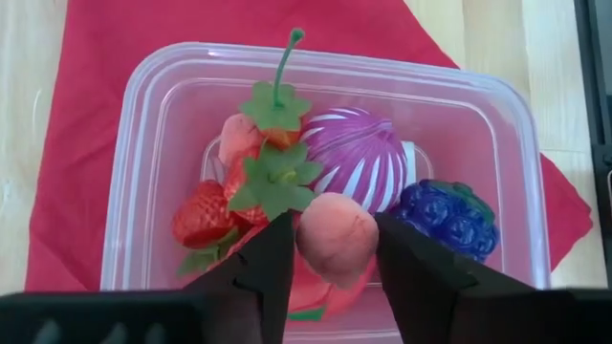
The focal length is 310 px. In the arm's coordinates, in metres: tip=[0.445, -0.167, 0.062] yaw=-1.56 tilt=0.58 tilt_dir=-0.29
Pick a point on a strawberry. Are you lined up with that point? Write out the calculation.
Strawberry: at (253, 215)
Going straight down, the gripper lands at: (337, 228)
Error right in the image ~ -0.029 m
Error up in the image ~ 0.005 m
Image right, in the arm's axes = (cos(yaw), sin(yaw)) = (cos(-1.56), sin(-1.56)) = (0.011, -1.000)
Image up, in the arm's axes = (-sin(yaw), cos(yaw)) = (1.000, 0.011)
Move = error right * image right + error up * image up = -0.029 * (0.011, -1.000) + 0.005 * (1.000, 0.011) = (0.005, 0.029) m
Target = tip + move = (0.445, -0.167) + (0.005, 0.029) = (0.450, -0.138) m
Length of the move = sqrt(0.005**2 + 0.029**2) = 0.029 m
Lined up (within 0.02 m)? 0.029 >= 0.02, so no
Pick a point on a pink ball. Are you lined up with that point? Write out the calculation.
Pink ball: at (337, 240)
Going straight down, the gripper lands at: (337, 228)
Error right in the image ~ -0.005 m
Error up in the image ~ -0.004 m
Image right, in the arm's axes = (cos(yaw), sin(yaw)) = (cos(-1.56), sin(-1.56)) = (0.011, -1.000)
Image up, in the arm's axes = (-sin(yaw), cos(yaw)) = (1.000, 0.011)
Move = error right * image right + error up * image up = -0.005 * (0.011, -1.000) + (-0.004) * (1.000, 0.011) = (-0.004, 0.005) m
Target = tip + move = (0.445, -0.167) + (-0.004, 0.005) = (0.441, -0.162) m
Length of the move = sqrt((-0.004)**2 + 0.005**2) = 0.006 m
Lined up (within 0.02 m)? 0.006 < 0.02, so yes
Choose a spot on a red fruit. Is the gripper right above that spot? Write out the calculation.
Red fruit: at (203, 220)
Going straight down, the gripper lands at: (337, 228)
Error right in the image ~ -0.050 m
Error up in the image ~ 0.005 m
Image right, in the arm's axes = (cos(yaw), sin(yaw)) = (cos(-1.56), sin(-1.56)) = (0.011, -1.000)
Image up, in the arm's axes = (-sin(yaw), cos(yaw)) = (1.000, 0.011)
Move = error right * image right + error up * image up = -0.050 * (0.011, -1.000) + 0.005 * (1.000, 0.011) = (0.004, 0.050) m
Target = tip + move = (0.445, -0.167) + (0.004, 0.050) = (0.449, -0.117) m
Length of the move = sqrt(0.004**2 + 0.050**2) = 0.050 m
Lined up (within 0.02 m)? 0.050 >= 0.02, so no
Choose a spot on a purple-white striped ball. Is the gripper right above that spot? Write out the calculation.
Purple-white striped ball: at (351, 139)
Going straight down, the gripper lands at: (337, 228)
Error right in the image ~ 0.010 m
Error up in the image ~ 0.038 m
Image right, in the arm's axes = (cos(yaw), sin(yaw)) = (cos(-1.56), sin(-1.56)) = (0.011, -1.000)
Image up, in the arm's axes = (-sin(yaw), cos(yaw)) = (1.000, 0.011)
Move = error right * image right + error up * image up = 0.010 * (0.011, -1.000) + 0.038 * (1.000, 0.011) = (0.038, -0.010) m
Target = tip + move = (0.445, -0.167) + (0.038, -0.010) = (0.483, -0.177) m
Length of the move = sqrt(0.038**2 + (-0.010)**2) = 0.039 m
Lined up (within 0.02 m)? 0.039 >= 0.02, so no
